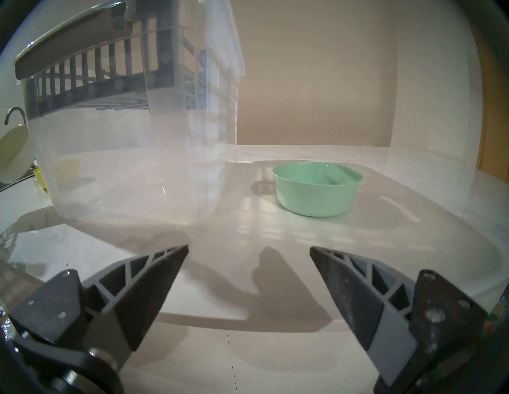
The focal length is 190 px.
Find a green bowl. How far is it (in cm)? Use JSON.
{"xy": [317, 189], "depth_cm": 20.6}
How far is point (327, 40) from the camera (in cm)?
92.7
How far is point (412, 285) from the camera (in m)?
0.059
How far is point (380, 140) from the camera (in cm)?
112.1
